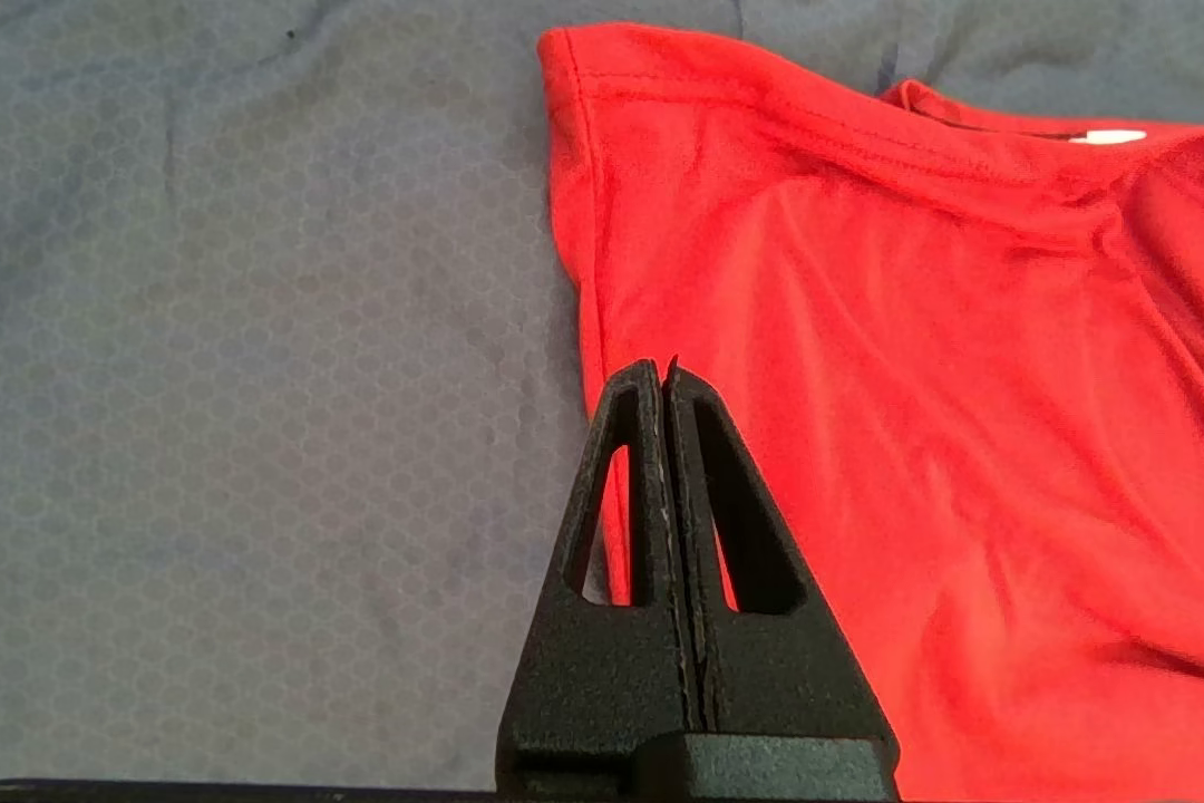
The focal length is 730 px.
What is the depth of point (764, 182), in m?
0.26
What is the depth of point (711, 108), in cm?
24.8
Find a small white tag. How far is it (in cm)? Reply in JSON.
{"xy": [1112, 135], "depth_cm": 27.5}
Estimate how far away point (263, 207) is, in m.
0.21
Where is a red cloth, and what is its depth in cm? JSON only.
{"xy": [982, 305], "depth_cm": 27.2}
